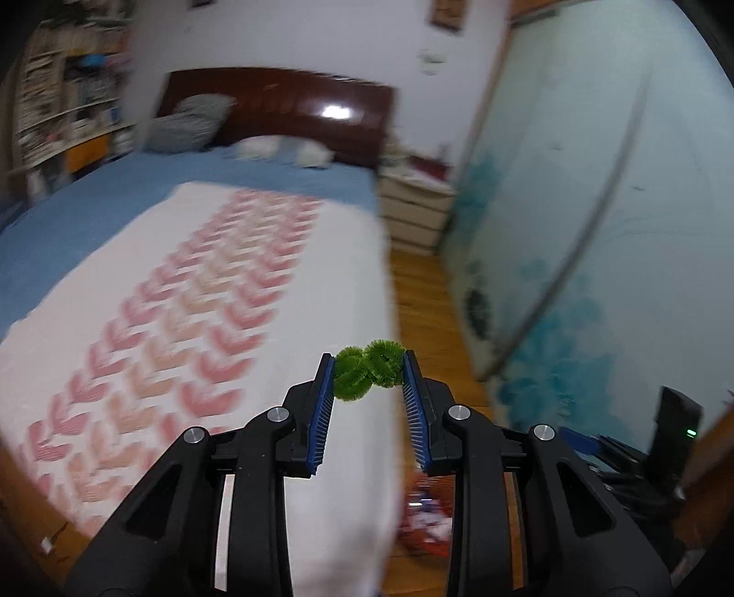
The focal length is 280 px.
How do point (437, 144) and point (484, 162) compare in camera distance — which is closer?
point (484, 162)

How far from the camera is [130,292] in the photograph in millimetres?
459

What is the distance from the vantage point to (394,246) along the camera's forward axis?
6.479 feet

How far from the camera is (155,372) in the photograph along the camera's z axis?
1.158 ft

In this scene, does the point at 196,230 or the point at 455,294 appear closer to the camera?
the point at 196,230

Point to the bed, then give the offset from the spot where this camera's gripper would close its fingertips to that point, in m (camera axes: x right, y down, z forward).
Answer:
[193, 294], offset (-0.364, -0.038, 0.385)

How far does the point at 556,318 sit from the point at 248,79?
2.302 m

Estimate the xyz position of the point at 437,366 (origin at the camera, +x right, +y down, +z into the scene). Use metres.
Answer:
(0.327, 0.320, 1.221)

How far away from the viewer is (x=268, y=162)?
1405mm

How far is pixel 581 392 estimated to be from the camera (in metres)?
0.627

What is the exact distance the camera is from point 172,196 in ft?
2.807

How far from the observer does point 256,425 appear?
7.3 cm

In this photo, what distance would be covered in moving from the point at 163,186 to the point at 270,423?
1.295 m

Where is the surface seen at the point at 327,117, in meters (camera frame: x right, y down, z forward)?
(-0.259, -1.203, 1.619)

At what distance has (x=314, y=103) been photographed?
157.0cm

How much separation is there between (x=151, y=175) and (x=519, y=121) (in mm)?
1960

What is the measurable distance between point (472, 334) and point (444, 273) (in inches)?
25.67

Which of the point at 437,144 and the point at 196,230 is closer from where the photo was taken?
the point at 196,230
